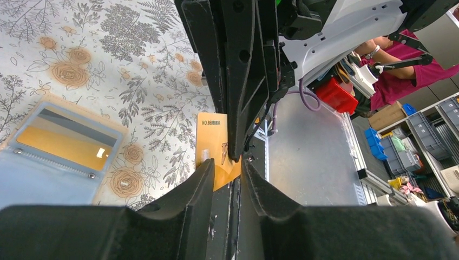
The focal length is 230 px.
Q: Does the card holder near 59,150 appear somewhere other than right of the photo's centre?
A: yes
Q: Would the right arm have the shorter reach to the card holder near 59,150, if arms stood at the photo's left and right edges?
A: no
